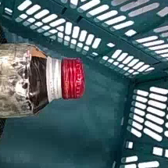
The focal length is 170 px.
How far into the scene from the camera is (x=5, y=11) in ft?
0.878

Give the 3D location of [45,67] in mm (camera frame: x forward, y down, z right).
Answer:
(141, -14, -33)

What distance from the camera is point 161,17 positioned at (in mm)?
211

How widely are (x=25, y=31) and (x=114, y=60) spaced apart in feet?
0.581

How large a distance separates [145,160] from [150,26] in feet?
0.718

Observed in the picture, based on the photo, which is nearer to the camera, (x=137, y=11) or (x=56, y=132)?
(x=137, y=11)

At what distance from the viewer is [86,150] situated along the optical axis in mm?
333

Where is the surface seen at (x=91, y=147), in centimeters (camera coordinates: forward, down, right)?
(33.9, 12.5, 1.5)

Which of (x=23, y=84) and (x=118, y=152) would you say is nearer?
(x=23, y=84)

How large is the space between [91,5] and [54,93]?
12.9 centimetres

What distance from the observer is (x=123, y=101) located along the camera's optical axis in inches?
15.36

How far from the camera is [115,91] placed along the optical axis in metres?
0.385

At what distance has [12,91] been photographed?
12.9 centimetres

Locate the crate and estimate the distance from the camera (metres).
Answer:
(89, 132), 0.342 metres

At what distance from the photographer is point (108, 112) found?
1.210 feet

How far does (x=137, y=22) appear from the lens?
22.5 cm

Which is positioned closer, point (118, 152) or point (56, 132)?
point (56, 132)

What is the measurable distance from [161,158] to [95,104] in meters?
0.146
